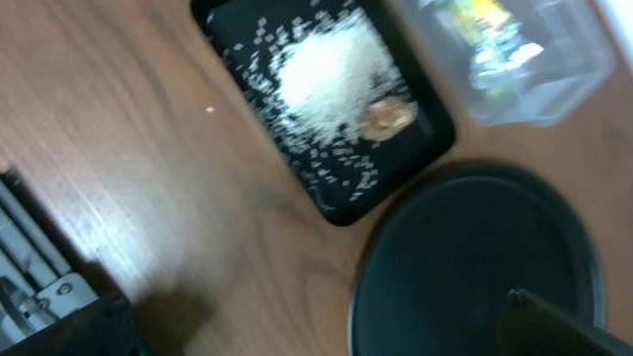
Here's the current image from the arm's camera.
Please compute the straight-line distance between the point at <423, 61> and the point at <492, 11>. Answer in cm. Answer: 11.1 cm.
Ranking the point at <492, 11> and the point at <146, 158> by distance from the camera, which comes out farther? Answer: The point at <492, 11>.
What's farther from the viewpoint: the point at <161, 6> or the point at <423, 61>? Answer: The point at <423, 61>.
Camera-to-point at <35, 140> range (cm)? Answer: 35.2 cm.
